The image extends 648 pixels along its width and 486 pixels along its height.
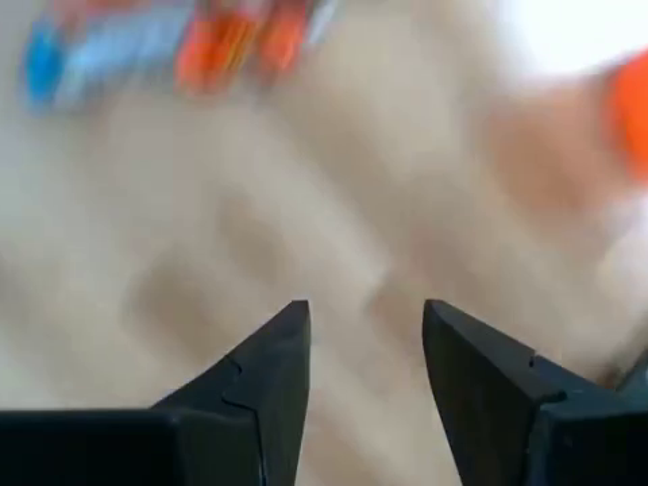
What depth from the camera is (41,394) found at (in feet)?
0.78

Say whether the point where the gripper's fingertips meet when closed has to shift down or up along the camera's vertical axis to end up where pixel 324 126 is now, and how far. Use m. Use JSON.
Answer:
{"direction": "up", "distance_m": 0.094}

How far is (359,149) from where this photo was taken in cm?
28.8

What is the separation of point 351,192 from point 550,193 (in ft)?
0.52

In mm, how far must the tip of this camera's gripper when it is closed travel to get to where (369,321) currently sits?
184

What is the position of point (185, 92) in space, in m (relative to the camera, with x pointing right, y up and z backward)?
(-0.081, 0.089, -0.259)

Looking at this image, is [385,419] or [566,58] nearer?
[385,419]

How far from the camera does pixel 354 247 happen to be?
28.6 cm

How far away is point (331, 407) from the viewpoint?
0.28 meters

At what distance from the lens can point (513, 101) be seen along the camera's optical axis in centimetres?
32.0

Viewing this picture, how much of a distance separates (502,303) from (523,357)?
26.4 centimetres

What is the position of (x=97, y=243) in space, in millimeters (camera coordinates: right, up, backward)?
(-126, 0, -245)

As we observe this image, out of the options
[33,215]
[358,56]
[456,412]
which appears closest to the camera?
[456,412]

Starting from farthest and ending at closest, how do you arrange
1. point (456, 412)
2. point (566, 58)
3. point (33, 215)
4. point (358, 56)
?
point (566, 58) > point (358, 56) > point (33, 215) > point (456, 412)

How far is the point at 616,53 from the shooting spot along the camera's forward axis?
13.65 inches

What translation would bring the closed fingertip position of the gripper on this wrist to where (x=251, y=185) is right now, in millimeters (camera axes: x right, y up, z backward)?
(-56, 54, -160)

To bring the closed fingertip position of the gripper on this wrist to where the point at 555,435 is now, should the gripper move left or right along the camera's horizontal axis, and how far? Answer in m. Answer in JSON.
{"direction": "right", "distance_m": 0.016}

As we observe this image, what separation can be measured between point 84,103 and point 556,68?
0.33 meters

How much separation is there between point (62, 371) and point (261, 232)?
0.437 feet

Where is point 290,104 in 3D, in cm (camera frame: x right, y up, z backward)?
(-2.1, 8.7, -27.5)

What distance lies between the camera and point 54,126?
240mm

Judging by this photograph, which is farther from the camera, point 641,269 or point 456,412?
point 641,269

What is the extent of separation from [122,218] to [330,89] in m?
0.15

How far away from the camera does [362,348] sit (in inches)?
11.32

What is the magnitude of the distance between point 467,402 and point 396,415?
0.24 metres

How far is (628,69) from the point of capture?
1.072 ft
